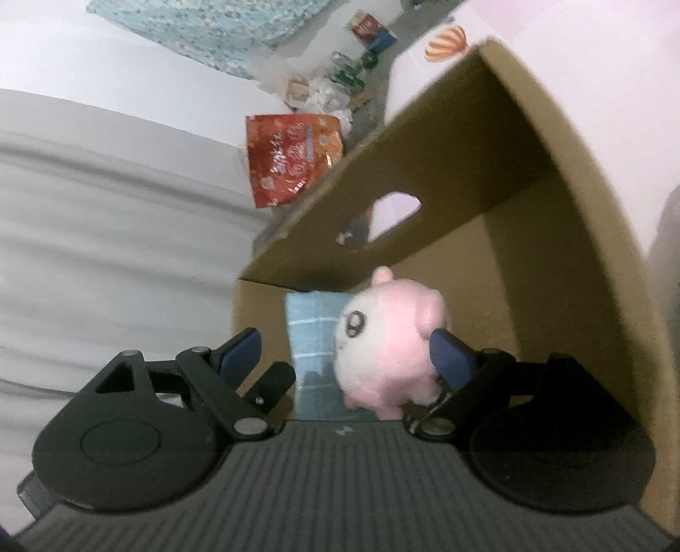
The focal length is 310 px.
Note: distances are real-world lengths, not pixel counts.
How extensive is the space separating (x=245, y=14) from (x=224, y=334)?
5.028ft

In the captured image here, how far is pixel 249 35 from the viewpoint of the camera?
127.4 centimetres

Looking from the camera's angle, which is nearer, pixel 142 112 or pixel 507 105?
pixel 507 105

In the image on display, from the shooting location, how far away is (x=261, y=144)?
1.295 m

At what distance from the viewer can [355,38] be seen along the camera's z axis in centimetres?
128.0

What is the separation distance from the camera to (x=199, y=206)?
1298mm

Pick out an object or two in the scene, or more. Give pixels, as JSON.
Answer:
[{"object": "plush toy", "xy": [389, 340]}, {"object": "cardboard box", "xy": [553, 237]}, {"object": "folded blue towel", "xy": [313, 336]}]

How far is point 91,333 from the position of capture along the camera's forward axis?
910mm

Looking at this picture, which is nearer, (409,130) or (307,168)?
(409,130)

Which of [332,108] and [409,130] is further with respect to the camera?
[332,108]

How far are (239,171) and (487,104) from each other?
1.430 metres

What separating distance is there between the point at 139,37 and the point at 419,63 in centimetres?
174.6

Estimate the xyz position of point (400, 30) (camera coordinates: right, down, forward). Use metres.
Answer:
(0.266, -1.065, 1.182)

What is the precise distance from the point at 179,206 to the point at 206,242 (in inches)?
8.15

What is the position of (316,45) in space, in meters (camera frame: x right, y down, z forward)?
(-0.133, -1.047, 1.300)

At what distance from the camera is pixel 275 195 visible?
1.348m

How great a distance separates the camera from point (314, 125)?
129.5 centimetres

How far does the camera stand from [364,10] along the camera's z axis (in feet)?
3.816
